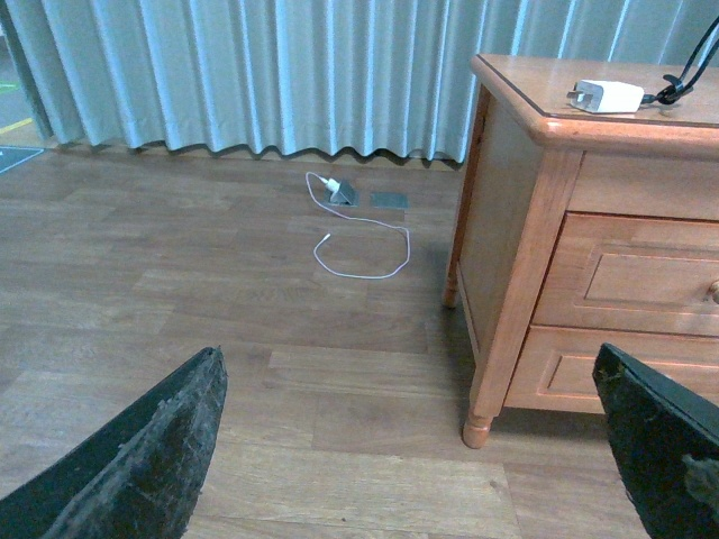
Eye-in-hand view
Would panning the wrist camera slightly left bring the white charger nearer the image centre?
no

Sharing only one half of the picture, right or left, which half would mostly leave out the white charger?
left

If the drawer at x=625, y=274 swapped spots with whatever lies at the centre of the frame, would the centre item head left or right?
right

